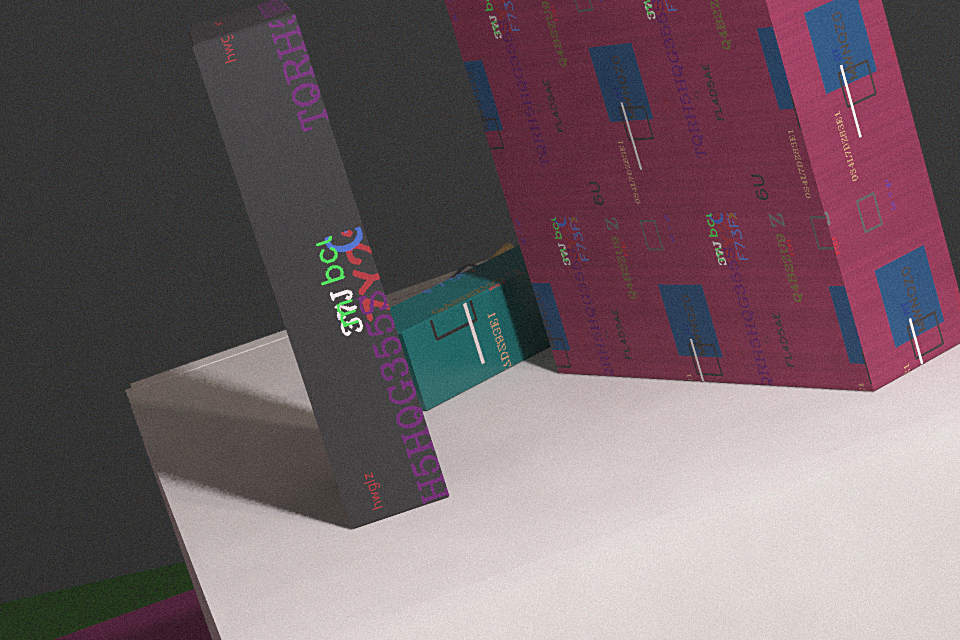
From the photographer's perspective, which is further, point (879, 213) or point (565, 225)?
point (565, 225)

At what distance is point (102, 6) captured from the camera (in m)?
4.232

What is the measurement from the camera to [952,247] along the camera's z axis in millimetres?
4076

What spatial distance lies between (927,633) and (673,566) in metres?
0.096

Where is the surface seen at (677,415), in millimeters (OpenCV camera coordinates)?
(76, 37, 981)

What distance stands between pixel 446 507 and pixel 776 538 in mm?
146

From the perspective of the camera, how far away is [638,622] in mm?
859

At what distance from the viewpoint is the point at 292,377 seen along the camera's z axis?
123.4 cm

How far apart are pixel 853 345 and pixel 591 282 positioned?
0.148 metres

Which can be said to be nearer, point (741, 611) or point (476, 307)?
point (741, 611)

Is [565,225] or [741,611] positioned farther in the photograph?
[565,225]

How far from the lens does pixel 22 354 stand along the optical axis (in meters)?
4.444

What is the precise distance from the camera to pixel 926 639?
88.3 cm

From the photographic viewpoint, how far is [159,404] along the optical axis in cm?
126.4

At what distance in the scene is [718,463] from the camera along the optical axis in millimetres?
909

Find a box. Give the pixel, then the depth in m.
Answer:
(318, 260), 0.943 m

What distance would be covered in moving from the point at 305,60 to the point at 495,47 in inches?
5.18

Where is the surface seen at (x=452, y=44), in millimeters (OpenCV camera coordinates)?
(-45, -447, 4137)
